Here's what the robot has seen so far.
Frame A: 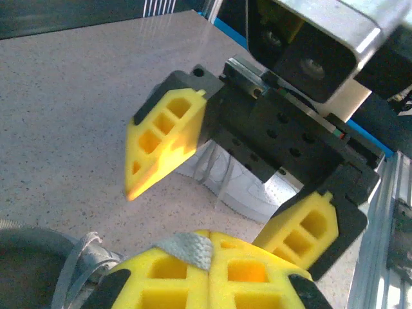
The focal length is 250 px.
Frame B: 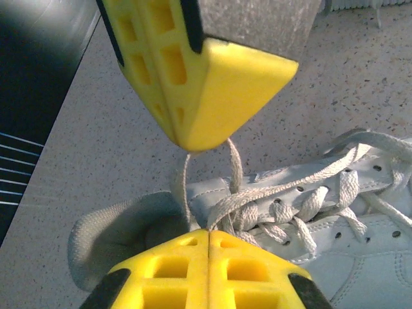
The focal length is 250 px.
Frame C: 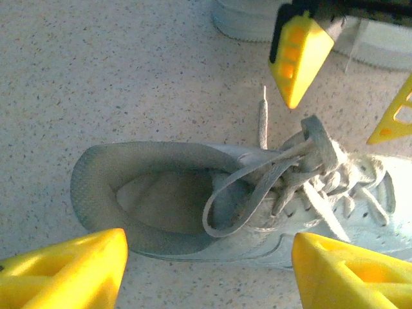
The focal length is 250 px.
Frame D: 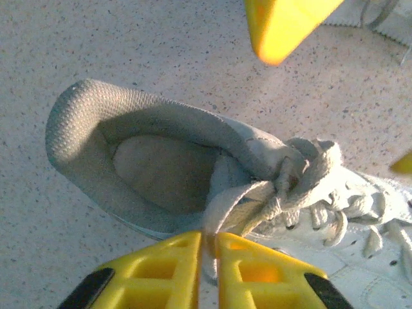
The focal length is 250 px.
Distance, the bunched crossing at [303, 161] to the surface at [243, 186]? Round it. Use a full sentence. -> The surface at [243, 186] lies at a distance from the bunched crossing at [303, 161] of about 4 cm.
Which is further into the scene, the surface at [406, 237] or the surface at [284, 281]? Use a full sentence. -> Between the surface at [284, 281] and the surface at [406, 237], the one that lies farther from the camera is the surface at [406, 237].
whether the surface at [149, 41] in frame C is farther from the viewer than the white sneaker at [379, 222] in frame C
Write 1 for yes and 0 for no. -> 1
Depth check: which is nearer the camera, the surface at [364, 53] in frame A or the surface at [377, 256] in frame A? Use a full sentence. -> Of the two, the surface at [364, 53] in frame A and the surface at [377, 256] in frame A, the one nearest the camera is the surface at [364, 53] in frame A.
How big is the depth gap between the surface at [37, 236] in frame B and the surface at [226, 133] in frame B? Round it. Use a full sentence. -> Behind the surface at [226, 133] in frame B, at a greater camera distance, sits the surface at [37, 236] in frame B, by 30 cm.
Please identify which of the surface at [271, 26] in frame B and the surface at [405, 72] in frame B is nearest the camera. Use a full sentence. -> Of the surface at [271, 26] in frame B and the surface at [405, 72] in frame B, the camera is closer to the surface at [271, 26] in frame B.
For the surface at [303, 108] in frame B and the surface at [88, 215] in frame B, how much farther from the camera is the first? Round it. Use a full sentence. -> The difference in camera distance, the surface at [303, 108] in frame B minus the surface at [88, 215] in frame B, is 6 cm.
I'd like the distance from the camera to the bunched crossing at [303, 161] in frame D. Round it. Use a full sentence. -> The z-distance from the camera to the bunched crossing at [303, 161] in frame D is 11 cm.
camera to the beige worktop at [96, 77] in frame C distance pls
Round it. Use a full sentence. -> Along the camera's viewing axis, the beige worktop at [96, 77] in frame C is 28 cm out.
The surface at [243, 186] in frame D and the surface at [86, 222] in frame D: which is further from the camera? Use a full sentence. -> Of the surface at [243, 186] in frame D and the surface at [86, 222] in frame D, the one farther from the camera is the surface at [86, 222] in frame D.
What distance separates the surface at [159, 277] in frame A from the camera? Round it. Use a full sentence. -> The estimated depth of the surface at [159, 277] in frame A from the camera is 7 cm.
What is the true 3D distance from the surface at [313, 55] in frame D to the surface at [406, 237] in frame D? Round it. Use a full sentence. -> In the real scene, the surface at [313, 55] in frame D and the surface at [406, 237] in frame D are separated by 18 cm, point to point.
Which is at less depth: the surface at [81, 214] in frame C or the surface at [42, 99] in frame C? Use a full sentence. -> Of the surface at [81, 214] in frame C and the surface at [42, 99] in frame C, the lower depth value goes to the surface at [81, 214] in frame C.
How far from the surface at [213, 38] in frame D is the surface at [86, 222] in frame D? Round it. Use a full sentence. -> distance from the surface at [86, 222] in frame D to the surface at [213, 38] in frame D is roughly 21 cm
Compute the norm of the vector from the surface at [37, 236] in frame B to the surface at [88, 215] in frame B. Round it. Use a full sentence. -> Going straight from the surface at [37, 236] in frame B to the surface at [88, 215] in frame B covers 30 cm.
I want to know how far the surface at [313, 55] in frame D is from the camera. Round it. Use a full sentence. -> The surface at [313, 55] in frame D sits 24 cm from the camera.
